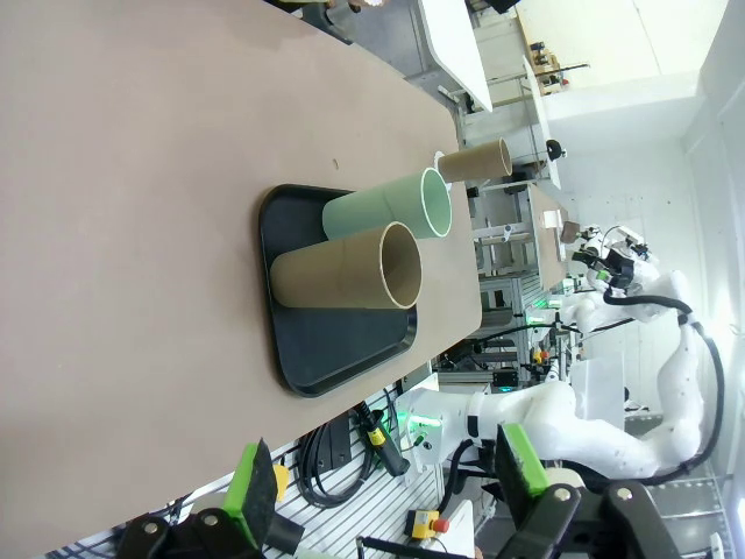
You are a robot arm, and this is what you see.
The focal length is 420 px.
how wide the tan cup seen at (368, 268) is in millimetres? Leave out the unit.

69

What's the camera depth reading for the tan cup seen at (368, 268) in millimetres? Leave out the unit.

387

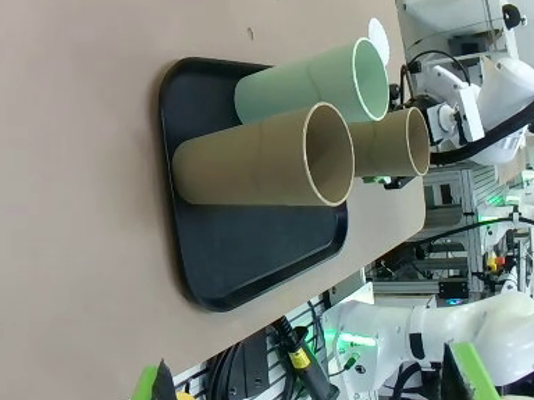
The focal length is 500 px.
What's the camera depth reading for the tan cup seen at (289, 157) in millimetres? Leave out the unit.

387

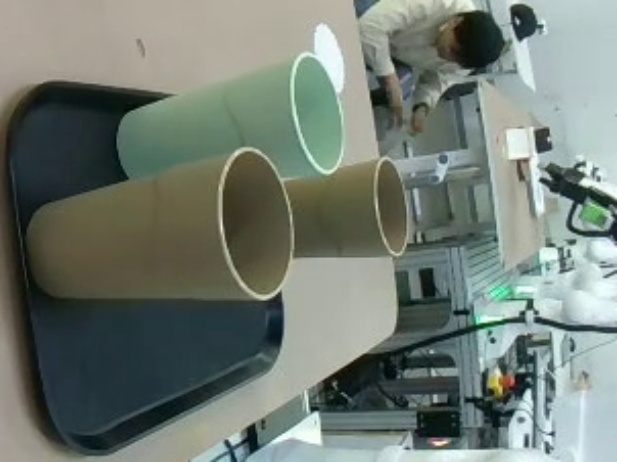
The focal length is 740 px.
What's the camera depth reading for the tan cup seen at (199, 227) in millimetres? Leave out the unit.

387

